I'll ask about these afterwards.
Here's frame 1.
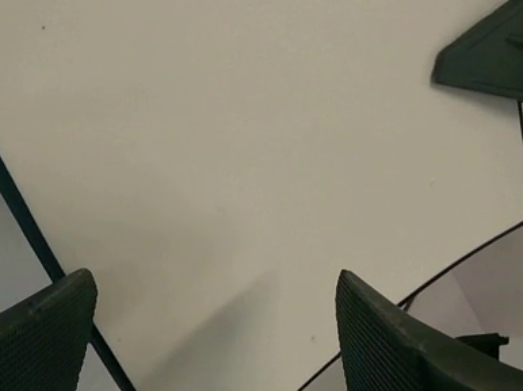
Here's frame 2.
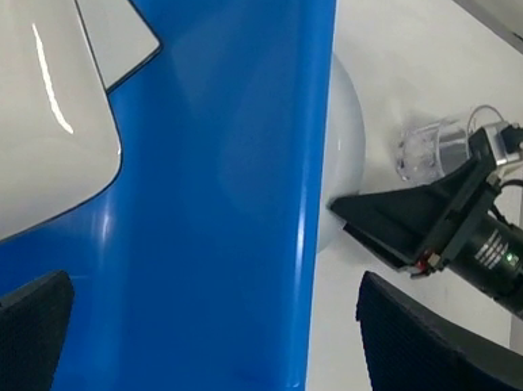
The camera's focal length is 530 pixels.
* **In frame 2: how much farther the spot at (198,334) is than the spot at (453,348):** 19.8 cm.
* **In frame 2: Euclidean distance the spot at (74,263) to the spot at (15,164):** 10.0 cm.
